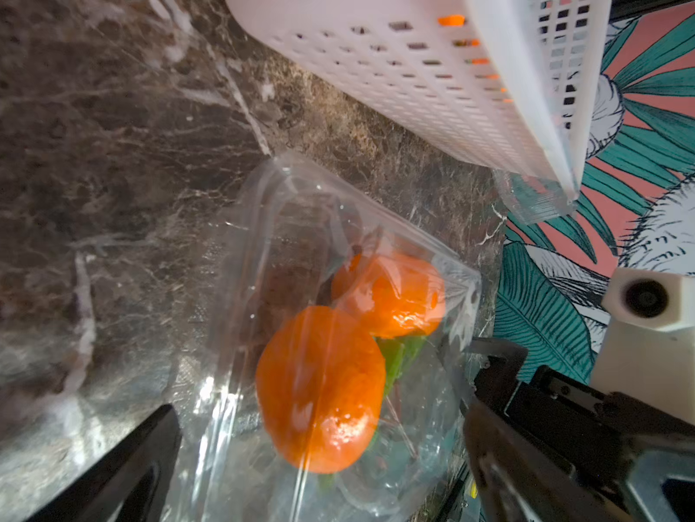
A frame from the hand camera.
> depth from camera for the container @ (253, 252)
139 millimeters
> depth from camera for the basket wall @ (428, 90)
121 millimeters
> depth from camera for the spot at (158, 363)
111 millimeters
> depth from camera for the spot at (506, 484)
84 millimeters
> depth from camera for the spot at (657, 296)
175 millimeters
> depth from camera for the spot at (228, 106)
119 millimeters
